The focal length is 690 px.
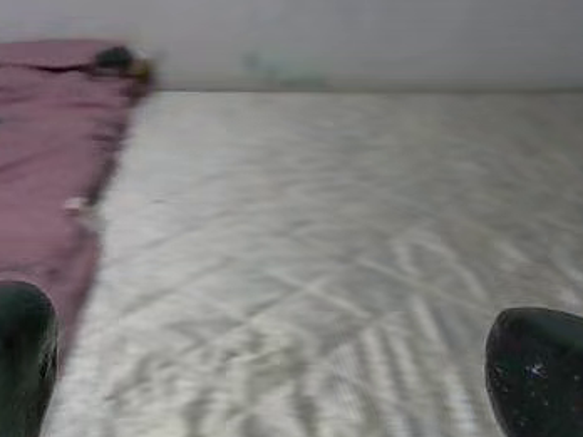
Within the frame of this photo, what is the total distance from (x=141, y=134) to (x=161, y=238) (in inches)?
14.00

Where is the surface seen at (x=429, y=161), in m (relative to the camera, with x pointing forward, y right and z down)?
(1.092, 0.211, -0.085)

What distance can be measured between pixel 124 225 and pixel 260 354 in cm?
30.4

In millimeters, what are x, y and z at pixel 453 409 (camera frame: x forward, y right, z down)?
(599, 141, 168)

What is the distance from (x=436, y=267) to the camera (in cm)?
81.5

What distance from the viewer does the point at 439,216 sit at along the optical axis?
930 millimetres

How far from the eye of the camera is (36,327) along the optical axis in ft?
0.286

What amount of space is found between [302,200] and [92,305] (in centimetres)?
35.0

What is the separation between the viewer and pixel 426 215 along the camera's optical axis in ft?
3.043

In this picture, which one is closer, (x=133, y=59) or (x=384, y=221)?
(x=384, y=221)

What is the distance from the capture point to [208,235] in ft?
2.787

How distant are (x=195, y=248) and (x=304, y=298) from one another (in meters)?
0.161

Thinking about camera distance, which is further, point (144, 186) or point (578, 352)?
point (144, 186)

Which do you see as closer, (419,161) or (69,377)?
(69,377)

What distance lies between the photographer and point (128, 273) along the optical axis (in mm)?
762

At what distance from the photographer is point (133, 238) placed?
0.832 metres

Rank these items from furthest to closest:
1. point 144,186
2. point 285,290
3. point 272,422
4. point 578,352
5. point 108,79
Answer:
1. point 108,79
2. point 144,186
3. point 285,290
4. point 272,422
5. point 578,352

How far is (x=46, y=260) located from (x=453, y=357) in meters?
0.440

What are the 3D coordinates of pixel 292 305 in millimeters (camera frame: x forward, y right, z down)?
(726, 0, 94)

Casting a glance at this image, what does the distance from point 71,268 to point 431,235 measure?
44.3 centimetres

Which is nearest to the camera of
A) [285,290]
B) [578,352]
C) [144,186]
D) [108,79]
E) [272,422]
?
[578,352]

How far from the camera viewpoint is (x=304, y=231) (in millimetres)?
871

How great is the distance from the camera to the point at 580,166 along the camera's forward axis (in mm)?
1107
